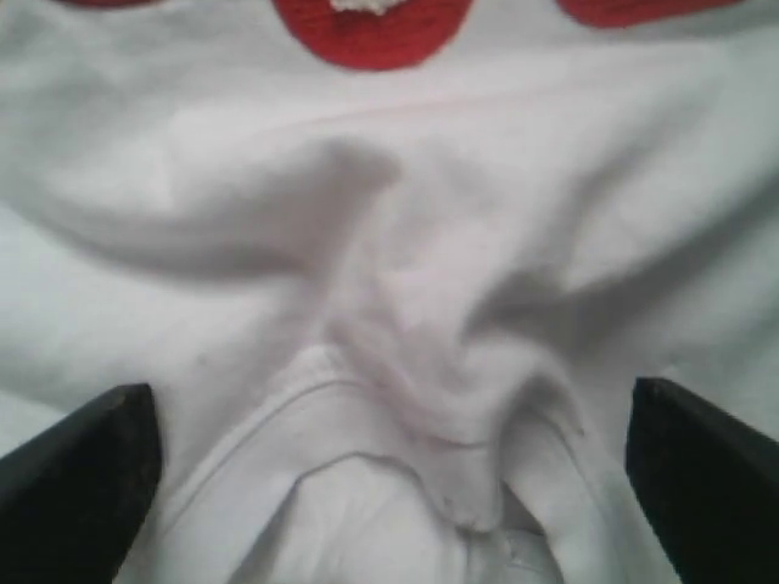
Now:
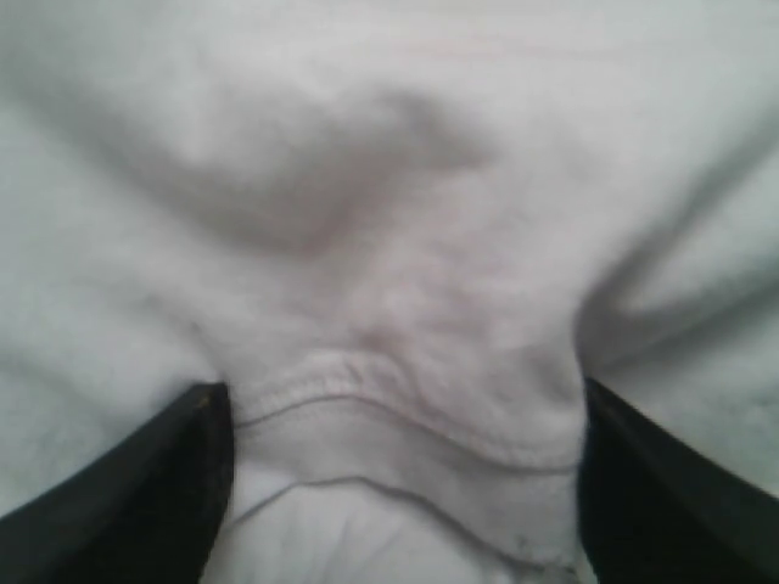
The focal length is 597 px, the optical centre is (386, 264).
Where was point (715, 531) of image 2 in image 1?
on the gripper
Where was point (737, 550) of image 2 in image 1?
on the gripper
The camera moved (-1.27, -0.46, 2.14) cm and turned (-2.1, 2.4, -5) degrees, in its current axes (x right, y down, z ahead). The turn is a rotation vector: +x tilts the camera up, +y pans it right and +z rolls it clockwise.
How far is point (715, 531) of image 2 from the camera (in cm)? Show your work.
Same point in image 1: it moves with the camera, so can't triangulate
Depth by eye ≈ 6.7 cm
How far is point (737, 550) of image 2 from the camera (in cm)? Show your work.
Same point in image 1: it moves with the camera, so can't triangulate
Depth by eye ≈ 6.3 cm
